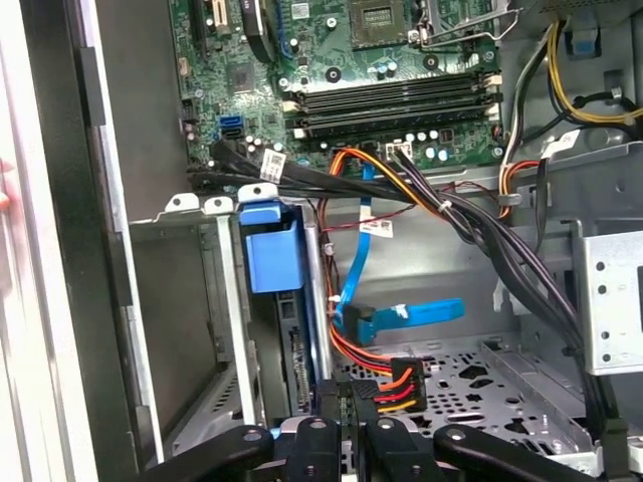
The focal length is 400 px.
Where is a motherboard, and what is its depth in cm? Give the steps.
Position in the image: (302, 79)
Opposite edges: (180, 84), (499, 84)
Span in pixels = 499 - 180 = 319 px
Real span: about 24.1 cm
Depth = focal length * real span / span in pixels = 400 * 24.1 / 319 = 30.2 cm
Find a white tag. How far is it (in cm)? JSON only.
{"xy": [566, 143], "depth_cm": 22.7}
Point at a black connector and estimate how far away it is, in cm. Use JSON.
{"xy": [400, 366], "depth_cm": 19.3}
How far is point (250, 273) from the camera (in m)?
0.18
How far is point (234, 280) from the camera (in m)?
0.18
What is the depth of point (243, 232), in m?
0.18
